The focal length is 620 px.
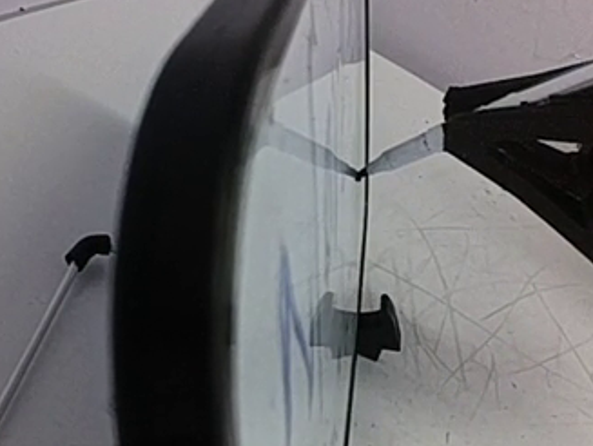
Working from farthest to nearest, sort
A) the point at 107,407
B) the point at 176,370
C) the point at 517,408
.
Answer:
the point at 517,408 > the point at 107,407 > the point at 176,370

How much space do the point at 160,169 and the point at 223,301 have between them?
0.01m

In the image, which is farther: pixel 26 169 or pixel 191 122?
pixel 26 169

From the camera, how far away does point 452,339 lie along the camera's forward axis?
36.0 cm

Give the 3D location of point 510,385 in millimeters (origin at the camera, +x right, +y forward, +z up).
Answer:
(130, 348, -96)

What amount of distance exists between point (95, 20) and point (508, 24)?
1.406 ft

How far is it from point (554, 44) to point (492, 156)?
48.4 cm

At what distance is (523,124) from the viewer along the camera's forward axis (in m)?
0.20

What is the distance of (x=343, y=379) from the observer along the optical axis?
30.3 centimetres

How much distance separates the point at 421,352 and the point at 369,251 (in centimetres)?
8.1

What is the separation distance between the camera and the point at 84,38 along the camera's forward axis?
0.48 m

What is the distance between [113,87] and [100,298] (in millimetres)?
206

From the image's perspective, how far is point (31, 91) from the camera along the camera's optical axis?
40.1 cm

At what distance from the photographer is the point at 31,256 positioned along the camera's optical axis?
0.29 meters

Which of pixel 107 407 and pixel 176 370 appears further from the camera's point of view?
pixel 107 407

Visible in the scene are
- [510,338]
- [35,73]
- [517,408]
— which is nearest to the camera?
[517,408]

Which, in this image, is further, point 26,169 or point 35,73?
point 35,73

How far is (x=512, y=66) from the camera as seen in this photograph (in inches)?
25.50

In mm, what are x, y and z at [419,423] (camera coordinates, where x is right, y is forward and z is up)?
(64, 302, -102)

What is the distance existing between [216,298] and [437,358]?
320 millimetres

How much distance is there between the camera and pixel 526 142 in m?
0.21

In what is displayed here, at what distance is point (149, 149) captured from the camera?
48mm

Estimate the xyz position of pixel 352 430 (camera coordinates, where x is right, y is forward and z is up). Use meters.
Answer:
(0.028, 0.285, -0.100)
